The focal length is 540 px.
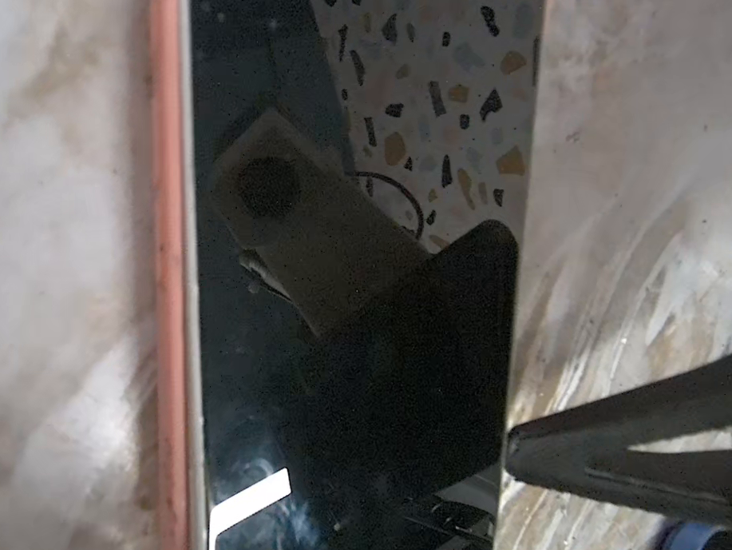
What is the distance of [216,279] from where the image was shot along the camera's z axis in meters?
0.083

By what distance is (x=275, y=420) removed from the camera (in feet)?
0.298

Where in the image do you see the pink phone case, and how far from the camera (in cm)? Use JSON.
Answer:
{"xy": [166, 274], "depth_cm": 8.5}

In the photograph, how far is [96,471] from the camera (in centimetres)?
8.2

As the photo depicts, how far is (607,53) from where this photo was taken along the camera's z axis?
0.515 ft

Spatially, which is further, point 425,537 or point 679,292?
point 679,292

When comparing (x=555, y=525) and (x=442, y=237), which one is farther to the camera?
(x=555, y=525)

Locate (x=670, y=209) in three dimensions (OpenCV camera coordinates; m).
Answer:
(0.081, -0.015, 0.188)

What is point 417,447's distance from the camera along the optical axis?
0.364 ft

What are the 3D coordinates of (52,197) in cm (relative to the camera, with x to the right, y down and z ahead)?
(-4.7, -1.2, 7.4)

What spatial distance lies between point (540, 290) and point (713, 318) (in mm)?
91

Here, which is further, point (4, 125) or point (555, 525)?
point (555, 525)

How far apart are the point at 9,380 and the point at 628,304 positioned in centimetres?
16.8

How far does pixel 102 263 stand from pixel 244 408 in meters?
0.032

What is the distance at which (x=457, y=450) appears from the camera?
11.7cm

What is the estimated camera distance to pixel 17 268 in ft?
0.235

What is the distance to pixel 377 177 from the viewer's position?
101 mm

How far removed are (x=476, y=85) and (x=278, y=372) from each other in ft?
0.199
